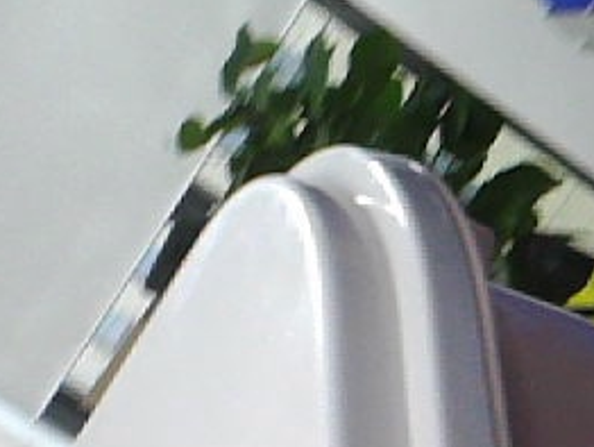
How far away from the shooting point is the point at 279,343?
18.2 cm

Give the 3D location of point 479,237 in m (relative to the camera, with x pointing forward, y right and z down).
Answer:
(0.222, 0.037, 0.003)

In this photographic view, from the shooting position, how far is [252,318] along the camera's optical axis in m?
0.214

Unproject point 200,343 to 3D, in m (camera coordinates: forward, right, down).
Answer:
(0.257, -0.022, 0.027)

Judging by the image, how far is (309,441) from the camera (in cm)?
14.6

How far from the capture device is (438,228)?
7.33 inches

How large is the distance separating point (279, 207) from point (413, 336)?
3.09 inches

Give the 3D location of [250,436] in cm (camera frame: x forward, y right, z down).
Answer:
(18.2, -0.7, 3.5)

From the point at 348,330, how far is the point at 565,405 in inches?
1.43

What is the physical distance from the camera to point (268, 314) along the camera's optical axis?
0.200 metres

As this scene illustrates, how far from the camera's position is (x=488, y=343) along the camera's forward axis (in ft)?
0.535

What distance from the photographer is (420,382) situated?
0.145 meters

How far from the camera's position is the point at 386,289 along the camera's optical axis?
170 millimetres

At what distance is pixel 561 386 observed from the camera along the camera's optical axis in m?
0.176

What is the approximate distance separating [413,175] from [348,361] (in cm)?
6.0
